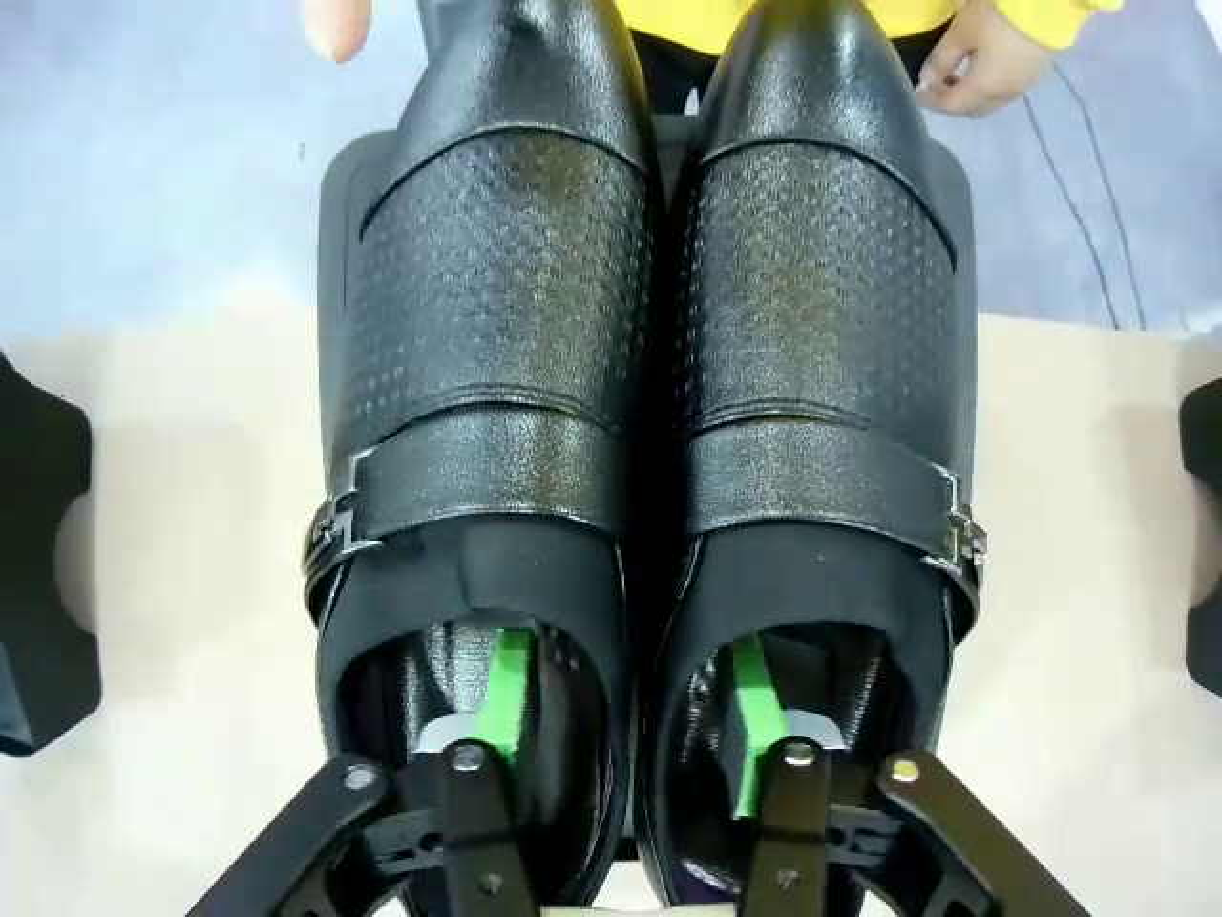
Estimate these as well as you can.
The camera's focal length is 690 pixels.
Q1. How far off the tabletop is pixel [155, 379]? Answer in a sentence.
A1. Its height is 0 mm.

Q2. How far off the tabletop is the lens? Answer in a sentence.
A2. It's 298 mm up.

